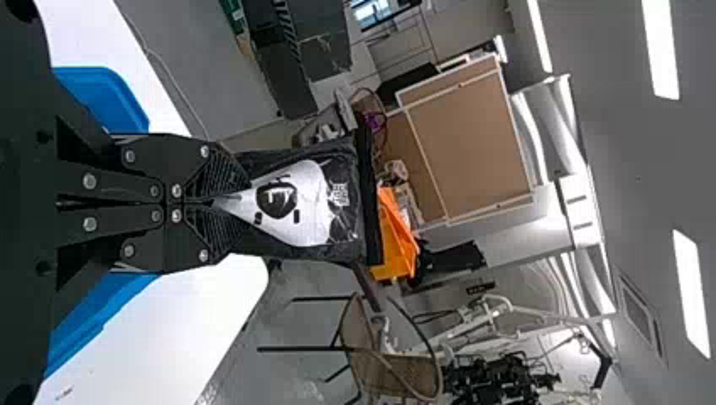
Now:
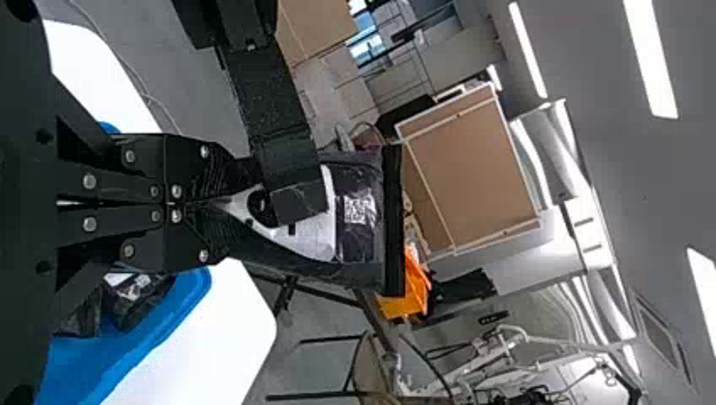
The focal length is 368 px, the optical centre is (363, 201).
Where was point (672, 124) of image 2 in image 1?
[674, 105]
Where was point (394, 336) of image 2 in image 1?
[382, 297]
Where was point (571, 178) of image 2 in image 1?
[568, 155]
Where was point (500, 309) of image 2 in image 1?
[488, 280]
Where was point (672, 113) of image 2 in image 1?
[674, 94]
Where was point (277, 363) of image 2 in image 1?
[271, 318]
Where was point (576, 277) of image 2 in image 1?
[564, 253]
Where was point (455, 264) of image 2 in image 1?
[447, 234]
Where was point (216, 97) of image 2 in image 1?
[215, 53]
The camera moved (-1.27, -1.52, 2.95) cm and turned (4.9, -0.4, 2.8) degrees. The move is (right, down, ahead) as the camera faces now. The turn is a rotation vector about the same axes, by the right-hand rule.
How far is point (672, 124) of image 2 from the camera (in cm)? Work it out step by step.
Match in image 1: (674, 105)
Lens distortion: small
With the camera's turn undone = (674, 105) rotated by (-4.9, 0.4, -2.8) degrees = (668, 123)
Parallax in x = 668 - 672 = -4 px, too small to triangulate
Depth ≈ 260.0 cm
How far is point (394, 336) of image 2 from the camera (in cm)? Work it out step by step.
Match in image 1: (382, 297)
Lens distortion: small
With the camera's turn undone = (382, 297) rotated by (-4.9, 0.4, -2.8) degrees = (391, 330)
Parallax in y = 330 - 336 = -6 px, too small to triangulate
Depth ≈ 141.8 cm
